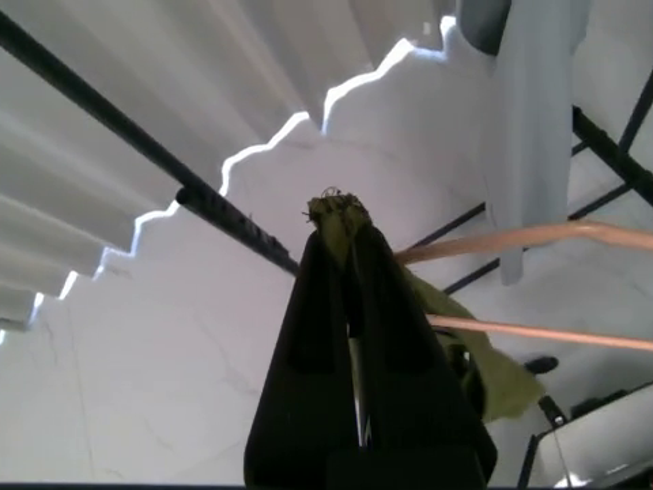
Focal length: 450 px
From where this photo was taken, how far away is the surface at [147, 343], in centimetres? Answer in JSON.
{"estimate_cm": 137}
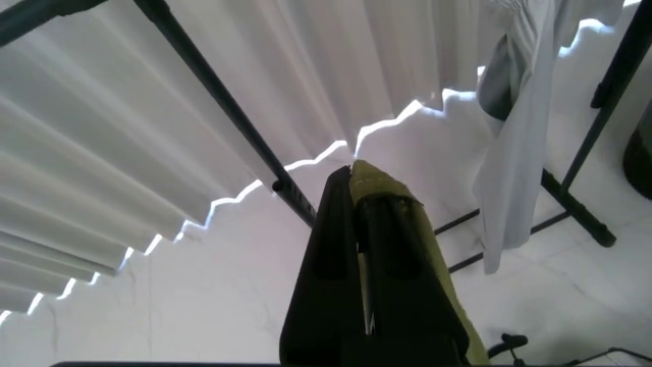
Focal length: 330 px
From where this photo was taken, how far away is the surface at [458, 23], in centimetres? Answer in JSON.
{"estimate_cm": 120}
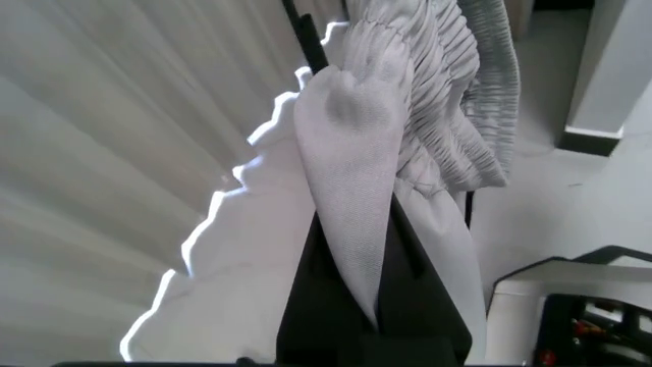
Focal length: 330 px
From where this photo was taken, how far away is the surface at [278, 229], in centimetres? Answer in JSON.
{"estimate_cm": 132}
